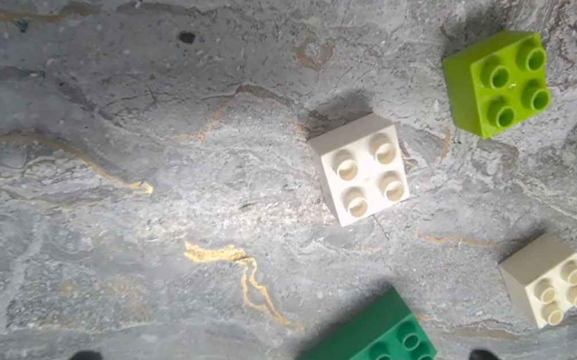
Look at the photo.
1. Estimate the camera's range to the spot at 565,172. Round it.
20 centimeters
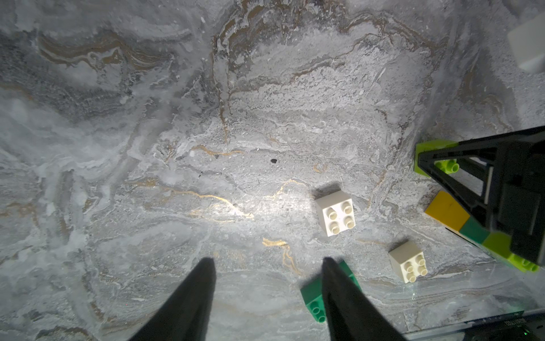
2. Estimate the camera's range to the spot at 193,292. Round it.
7 centimeters
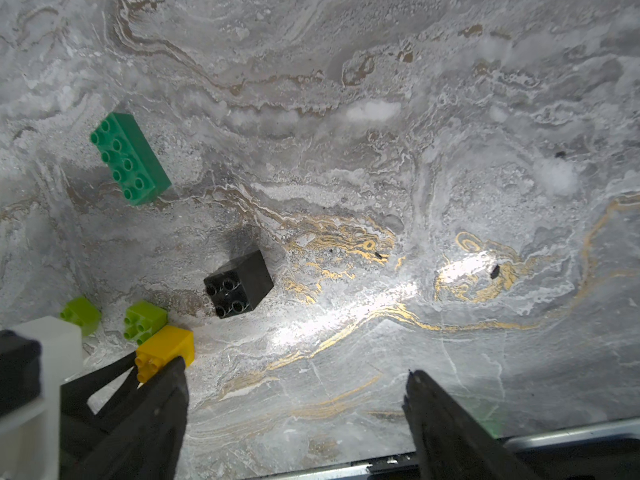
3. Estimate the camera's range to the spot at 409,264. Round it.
20 centimeters
